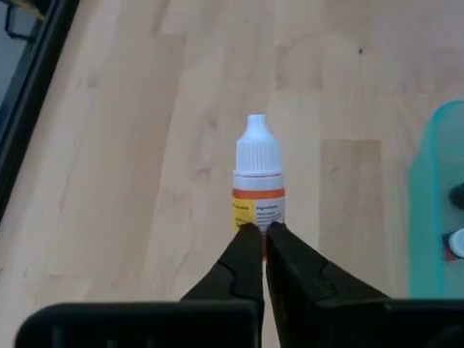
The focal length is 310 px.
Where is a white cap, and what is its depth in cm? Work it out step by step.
Position in the image: (258, 148)
Endpoints: (236, 145), (279, 145)
Apparent size = 279 - 236 = 43 px
Physical size ≈ 1.5 cm
Distance = focal length * physical size / apparent size = 310 * 1.5 / 43 = 10.8 cm
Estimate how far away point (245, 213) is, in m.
0.11
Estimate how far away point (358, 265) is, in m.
0.23
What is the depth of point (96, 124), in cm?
32.2
